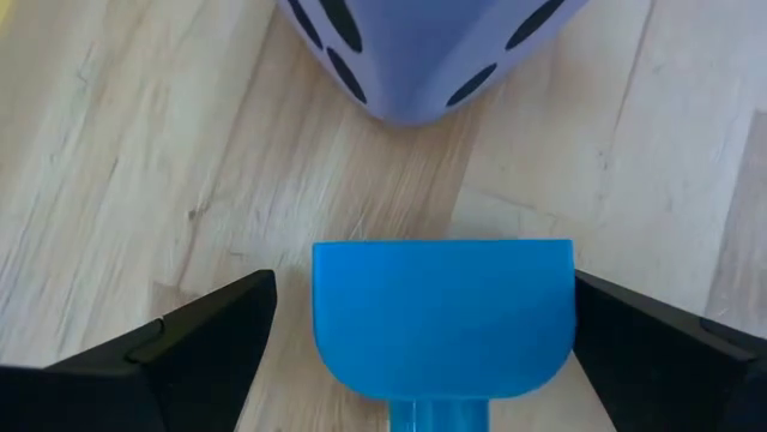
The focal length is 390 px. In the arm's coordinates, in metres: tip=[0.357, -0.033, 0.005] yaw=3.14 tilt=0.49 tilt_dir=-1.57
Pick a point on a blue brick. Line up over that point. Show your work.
Blue brick: pixel (440, 315)
Where the gripper would land: (421, 287)
Offset right in the picture ≈ 0.002 m
Offset up in the picture ≈ -0.005 m
Picture right, in the arm's axes = (cos(yaw), sin(yaw)) = (cos(3.14), sin(3.14)) = (-1.000, 0.002)
Picture up, in the arm's axes = (-sin(yaw), cos(yaw)) = (-0.002, -1.000)
Move = offset right × picture right + offset up × picture up = 0.002 × (-1.000, 0.002) + (-0.005) × (-0.002, -1.000) = (-0.002, 0.005) m
Goal = tip + move = (0.357, -0.033) + (-0.002, 0.005) = (0.355, -0.028) m
Length of the move = √((-0.002)² + 0.005²) = 0.005 m
Lined up to begin with (within 0.02 m)? 0.005 < 0.02, so yes
